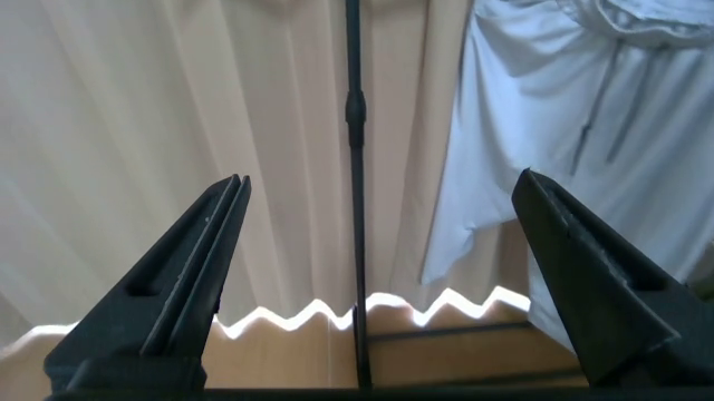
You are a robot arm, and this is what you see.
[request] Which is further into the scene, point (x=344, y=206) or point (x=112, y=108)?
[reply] Point (x=344, y=206).
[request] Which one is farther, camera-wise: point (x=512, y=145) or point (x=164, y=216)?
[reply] Point (x=164, y=216).
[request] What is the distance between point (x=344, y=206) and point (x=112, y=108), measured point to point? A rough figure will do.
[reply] 55 cm.
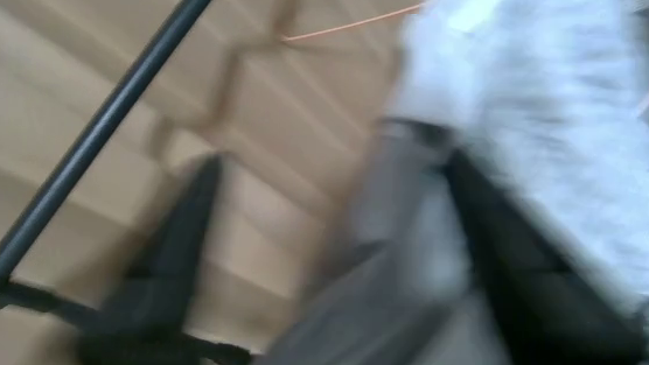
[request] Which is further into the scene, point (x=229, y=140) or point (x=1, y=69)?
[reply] Point (x=229, y=140).
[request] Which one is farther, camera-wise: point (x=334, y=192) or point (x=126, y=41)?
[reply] Point (x=334, y=192).
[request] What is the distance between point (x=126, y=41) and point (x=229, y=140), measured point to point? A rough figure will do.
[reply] 21 cm.
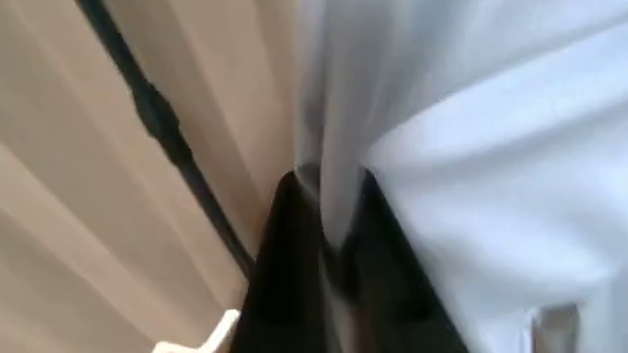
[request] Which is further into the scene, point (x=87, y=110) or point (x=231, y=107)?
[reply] Point (x=231, y=107).
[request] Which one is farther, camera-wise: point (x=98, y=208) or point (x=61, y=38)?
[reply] Point (x=98, y=208).
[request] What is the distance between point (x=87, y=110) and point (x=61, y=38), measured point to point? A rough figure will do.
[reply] 12 cm.
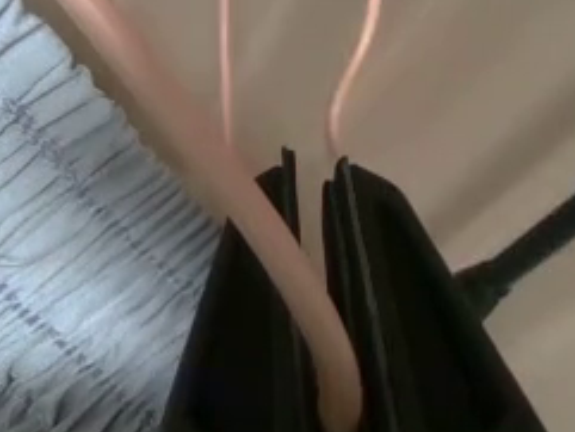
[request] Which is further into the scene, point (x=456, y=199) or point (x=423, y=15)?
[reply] Point (x=456, y=199).
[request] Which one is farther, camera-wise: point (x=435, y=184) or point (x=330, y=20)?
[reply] Point (x=435, y=184).
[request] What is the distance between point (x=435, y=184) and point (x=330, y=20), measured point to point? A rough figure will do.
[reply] 21 cm.
